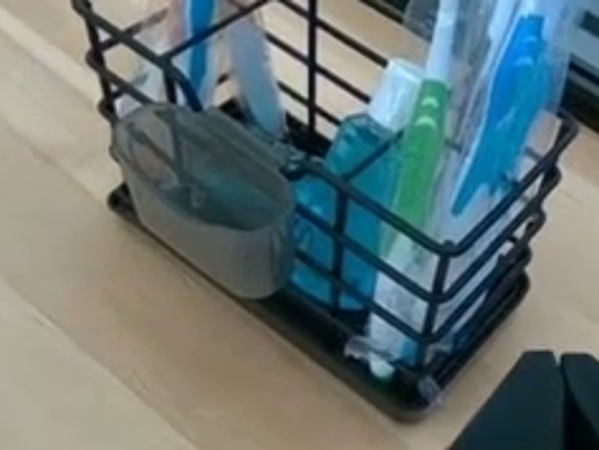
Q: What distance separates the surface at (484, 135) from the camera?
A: The surface at (484, 135) sits about 226 millimeters away.
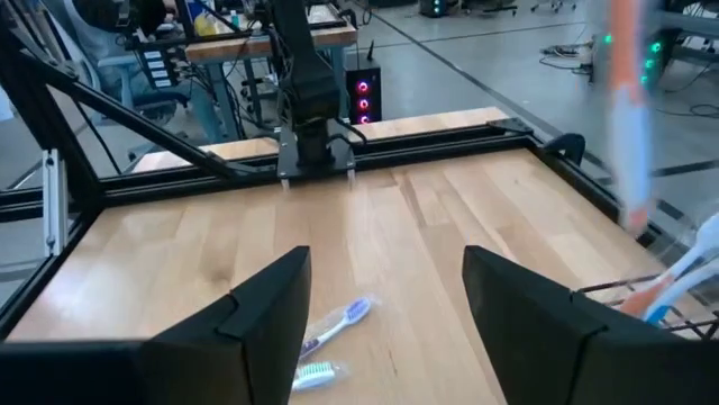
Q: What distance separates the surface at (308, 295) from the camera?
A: The surface at (308, 295) sits about 98 millimeters away.
